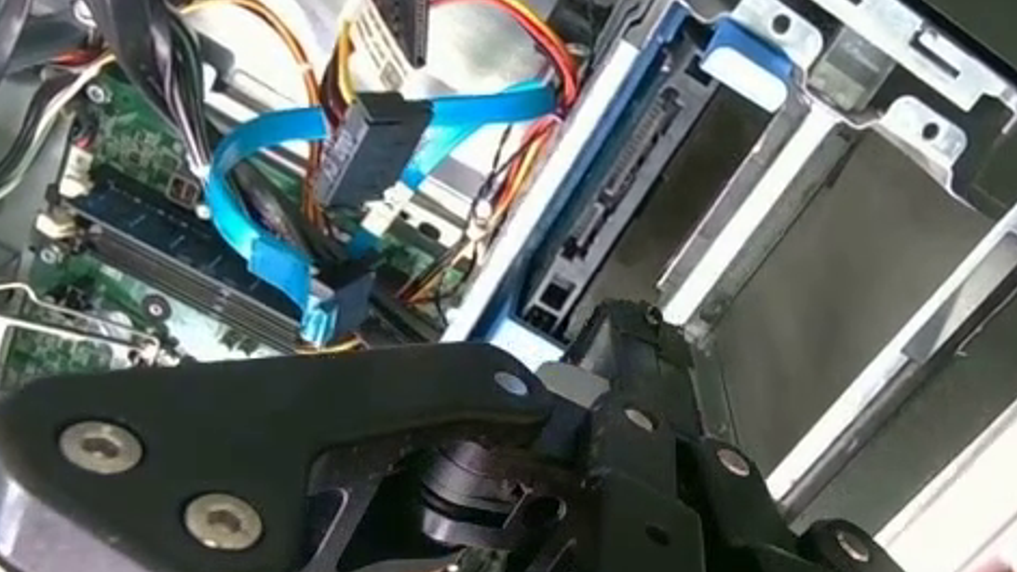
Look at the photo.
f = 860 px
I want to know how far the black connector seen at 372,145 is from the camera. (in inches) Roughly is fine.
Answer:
approximately 6in
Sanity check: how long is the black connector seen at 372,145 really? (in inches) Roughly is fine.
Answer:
approximately 1in
